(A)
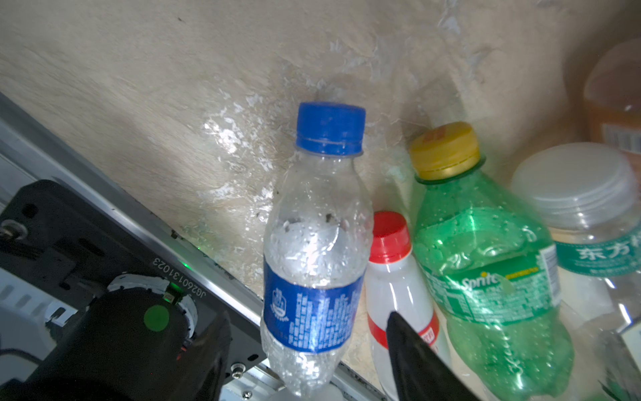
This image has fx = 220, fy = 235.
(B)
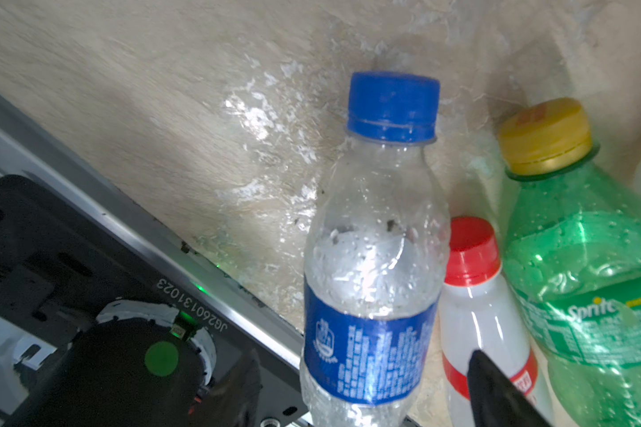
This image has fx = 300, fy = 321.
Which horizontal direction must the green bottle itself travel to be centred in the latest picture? left
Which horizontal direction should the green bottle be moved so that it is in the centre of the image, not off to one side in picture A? left
